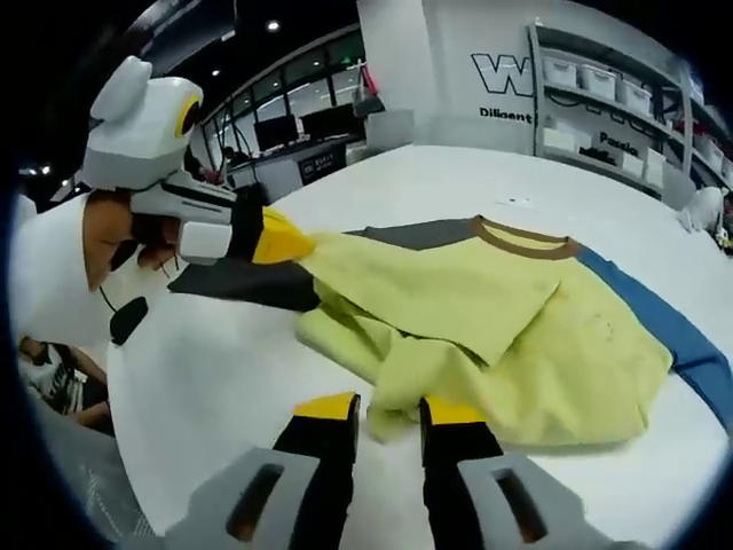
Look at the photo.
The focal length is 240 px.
Query: The spot at column 284, row 203 nearer to the lens than the spot at column 260, row 190? Return a boolean.
Result: true
Query: How far does the spot at column 365, row 122 lie from the point of view of this shot? Round it.
Result: It's 6 feet away.
Query: what is distance of the spot at column 415, row 149 to the camera
Round it.
Result: 3 feet.
